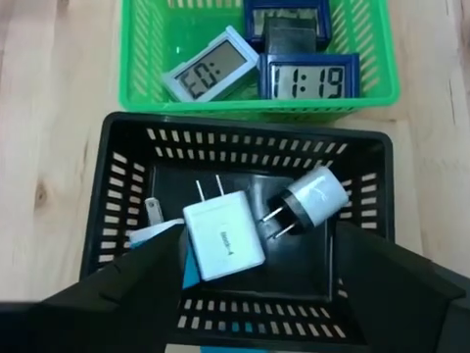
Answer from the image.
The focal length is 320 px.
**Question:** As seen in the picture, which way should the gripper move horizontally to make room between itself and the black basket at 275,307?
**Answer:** left

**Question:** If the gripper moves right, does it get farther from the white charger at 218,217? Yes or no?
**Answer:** yes

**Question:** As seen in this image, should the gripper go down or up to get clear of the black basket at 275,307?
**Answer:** up

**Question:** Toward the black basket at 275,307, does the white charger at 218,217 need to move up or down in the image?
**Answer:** down

